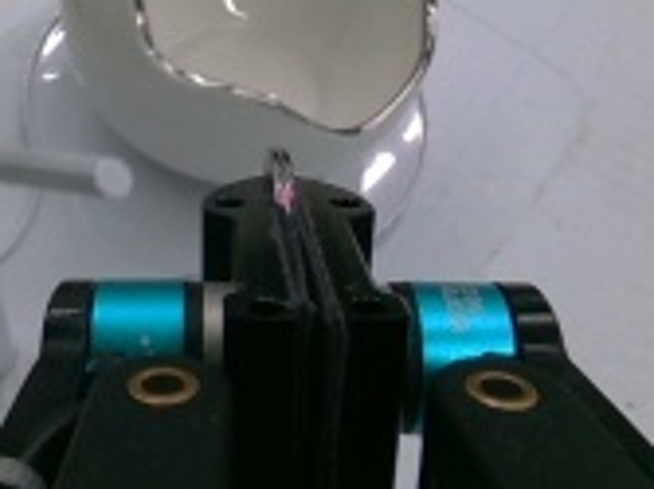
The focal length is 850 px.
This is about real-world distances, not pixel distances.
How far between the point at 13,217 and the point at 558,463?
27.0 centimetres

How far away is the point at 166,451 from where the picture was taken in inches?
2.54

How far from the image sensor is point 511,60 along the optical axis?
0.42 m

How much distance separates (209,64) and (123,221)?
0.08 m

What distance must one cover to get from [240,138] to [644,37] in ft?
0.87

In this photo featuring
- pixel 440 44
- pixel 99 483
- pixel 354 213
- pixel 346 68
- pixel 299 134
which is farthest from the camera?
pixel 440 44

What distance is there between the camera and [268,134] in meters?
0.27

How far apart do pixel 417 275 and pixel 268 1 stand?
12.6cm

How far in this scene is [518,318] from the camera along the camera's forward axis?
0.296ft

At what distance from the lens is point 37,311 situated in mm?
285

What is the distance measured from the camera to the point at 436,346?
0.289 feet

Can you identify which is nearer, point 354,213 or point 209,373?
point 209,373

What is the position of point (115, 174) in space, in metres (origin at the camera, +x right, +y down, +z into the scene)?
(-0.036, -0.012, 0.142)

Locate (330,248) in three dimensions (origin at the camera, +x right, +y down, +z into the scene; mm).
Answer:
(0, 0, 98)

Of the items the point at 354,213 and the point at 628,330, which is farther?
the point at 628,330

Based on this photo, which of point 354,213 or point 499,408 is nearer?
point 499,408

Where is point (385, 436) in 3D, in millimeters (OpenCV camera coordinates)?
(5, 19, 86)

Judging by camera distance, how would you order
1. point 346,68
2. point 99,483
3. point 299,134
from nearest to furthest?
point 99,483, point 299,134, point 346,68

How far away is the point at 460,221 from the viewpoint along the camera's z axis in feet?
1.19

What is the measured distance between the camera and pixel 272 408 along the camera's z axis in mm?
84

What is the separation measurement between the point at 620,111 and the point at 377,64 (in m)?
0.14

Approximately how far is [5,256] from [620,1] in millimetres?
336

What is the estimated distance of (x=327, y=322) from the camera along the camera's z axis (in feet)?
0.28
